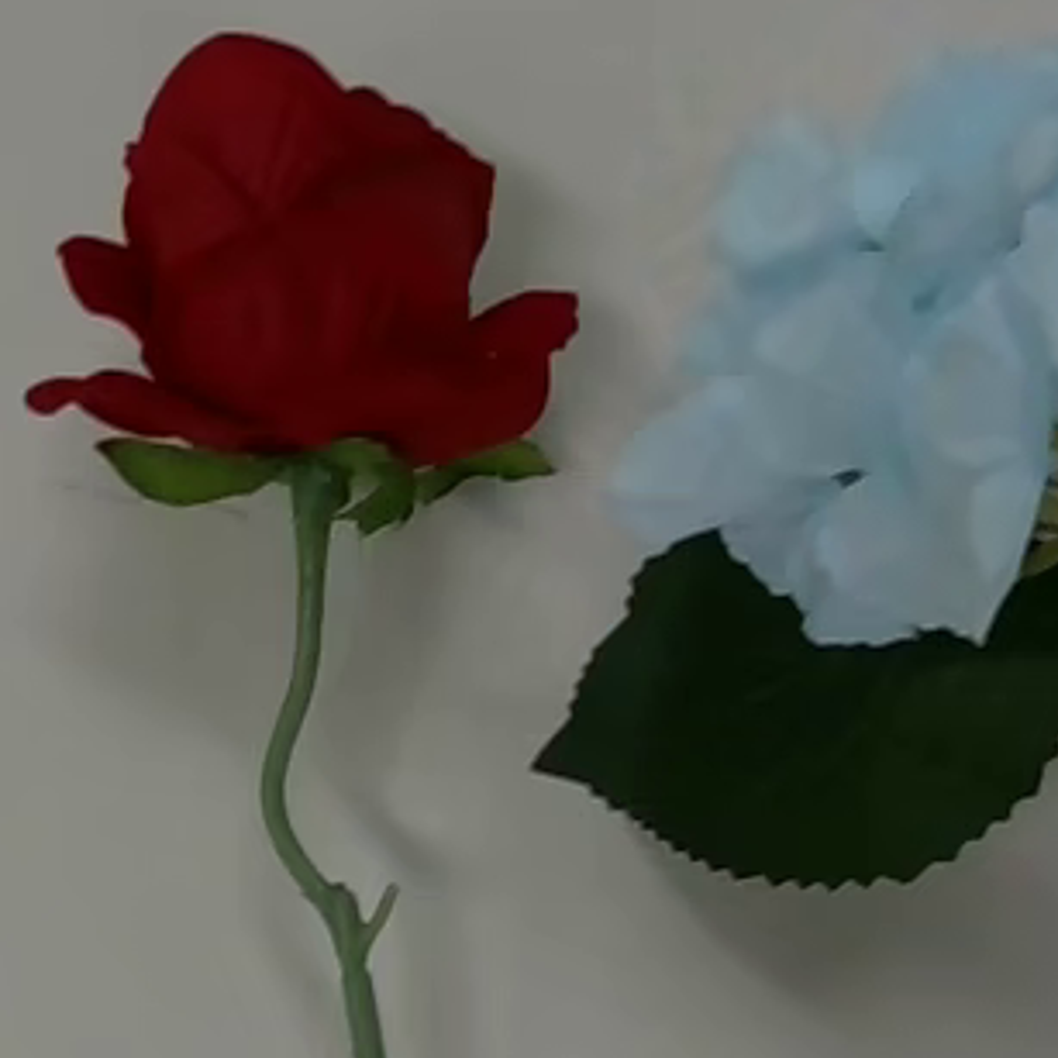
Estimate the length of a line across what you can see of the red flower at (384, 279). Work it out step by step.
True size ≈ 8.2 cm
Opposite edges: (126, 219), (573, 323)
Size in pixels = √((573 - 126)² + (323 - 219)²) = 459 px
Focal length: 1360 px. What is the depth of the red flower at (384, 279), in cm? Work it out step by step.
Depth = focal length · true size / size in pixels = 1360 · 8.2 / 459 = 24.3 cm
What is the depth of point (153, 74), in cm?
29.9
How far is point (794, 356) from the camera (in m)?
0.203
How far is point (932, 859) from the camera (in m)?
0.236
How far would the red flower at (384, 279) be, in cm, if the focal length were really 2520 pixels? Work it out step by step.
Depth = focal length · true size / size in pixels = 2520 · 8.2 / 459 = 45.0 cm
